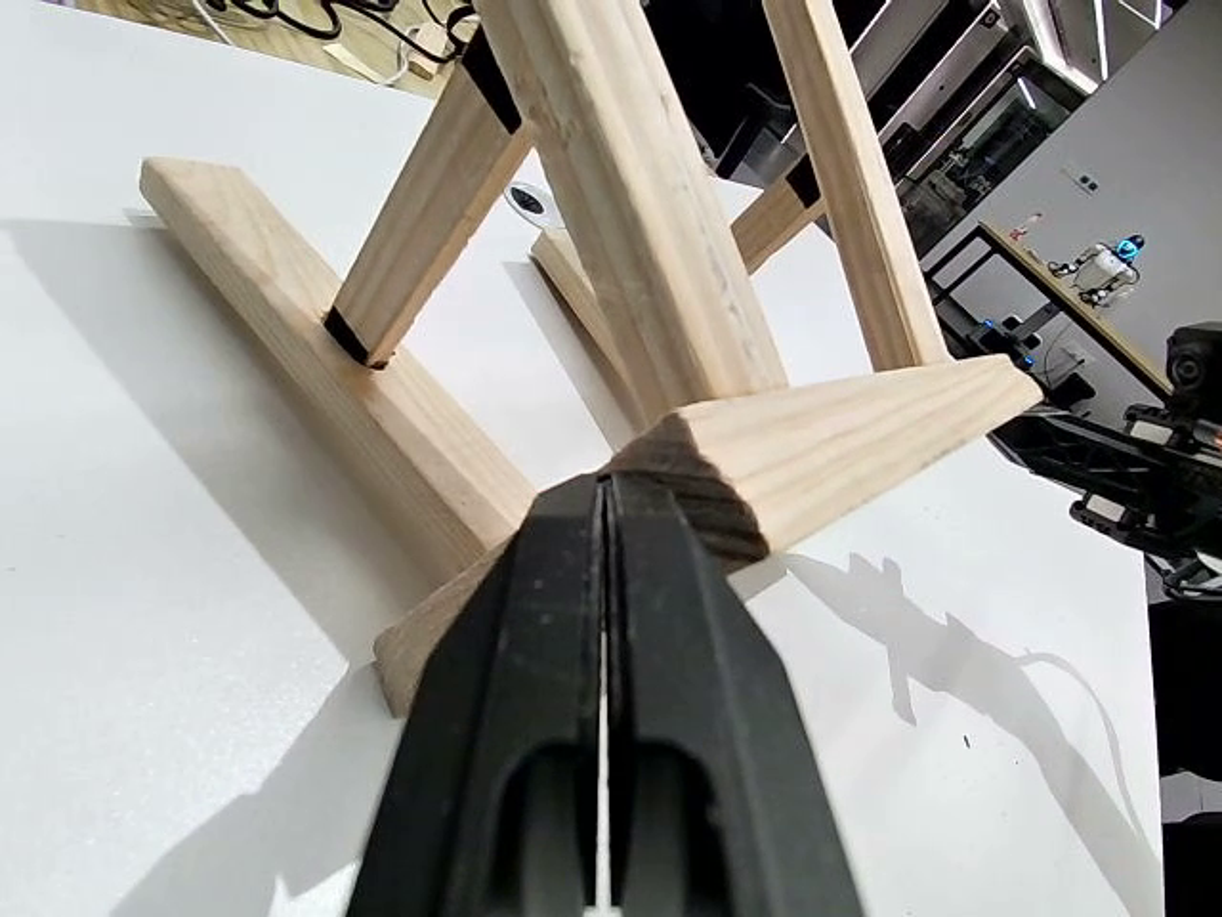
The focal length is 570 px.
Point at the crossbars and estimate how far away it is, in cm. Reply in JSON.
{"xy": [411, 239], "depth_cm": 16.3}
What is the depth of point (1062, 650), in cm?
42.7
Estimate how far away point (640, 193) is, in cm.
10.6
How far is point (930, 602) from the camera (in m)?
0.369
